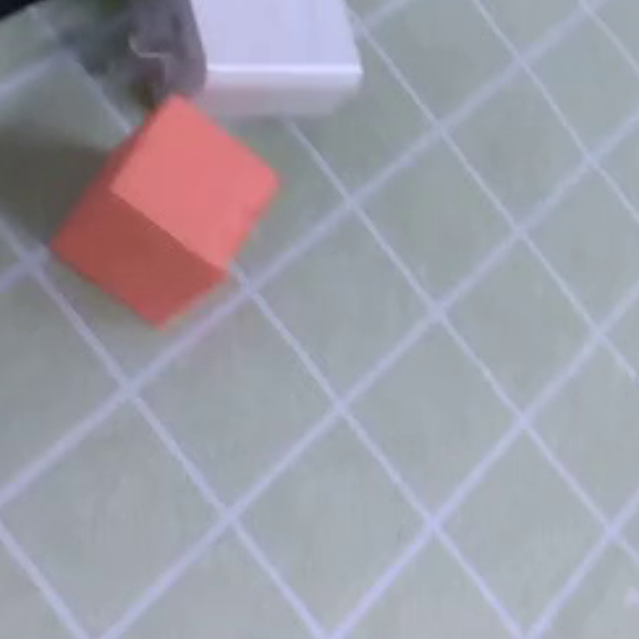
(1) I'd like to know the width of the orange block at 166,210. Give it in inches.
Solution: 1.4 in.
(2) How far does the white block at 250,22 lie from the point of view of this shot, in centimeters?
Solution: 41.5 cm.
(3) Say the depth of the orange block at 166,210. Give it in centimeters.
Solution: 36.8 cm.
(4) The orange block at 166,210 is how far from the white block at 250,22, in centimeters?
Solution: 6.9 cm.
